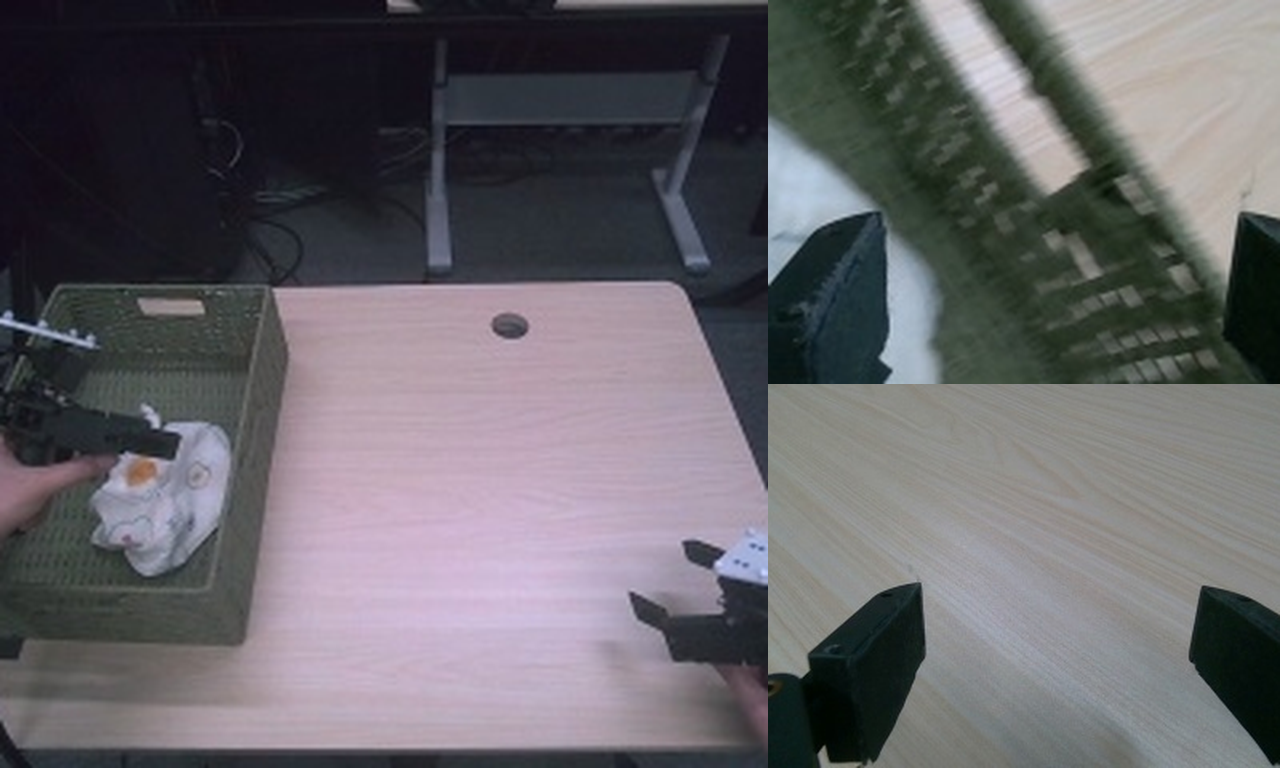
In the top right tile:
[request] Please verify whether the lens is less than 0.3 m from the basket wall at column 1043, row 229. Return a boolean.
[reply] true
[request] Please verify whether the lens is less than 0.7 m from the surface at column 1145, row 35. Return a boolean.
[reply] true
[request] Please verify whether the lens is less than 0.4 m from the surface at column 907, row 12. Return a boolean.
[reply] true
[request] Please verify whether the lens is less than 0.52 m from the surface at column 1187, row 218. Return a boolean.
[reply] true
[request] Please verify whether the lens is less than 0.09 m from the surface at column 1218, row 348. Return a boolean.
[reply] false
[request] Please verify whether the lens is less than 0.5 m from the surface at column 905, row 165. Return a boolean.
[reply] true
